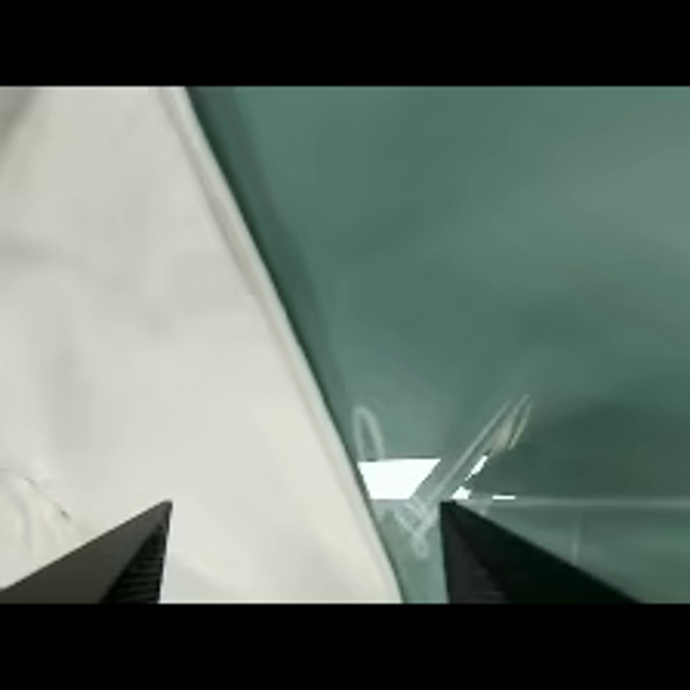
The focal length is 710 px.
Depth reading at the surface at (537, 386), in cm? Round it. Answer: I'd say 15 centimeters.
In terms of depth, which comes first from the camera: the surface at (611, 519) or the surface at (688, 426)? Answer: The surface at (688, 426), by the look of it.
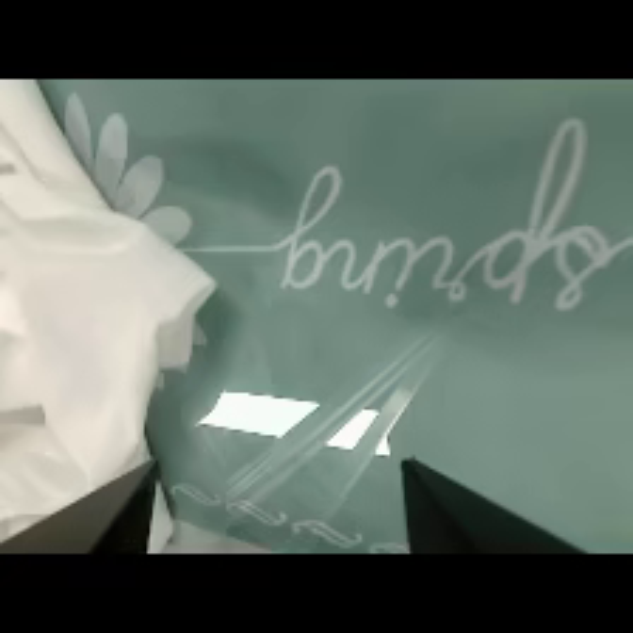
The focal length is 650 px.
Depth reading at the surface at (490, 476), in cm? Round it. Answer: I'd say 20 centimeters.
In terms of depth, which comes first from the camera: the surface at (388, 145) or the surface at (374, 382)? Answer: The surface at (388, 145), by the look of it.
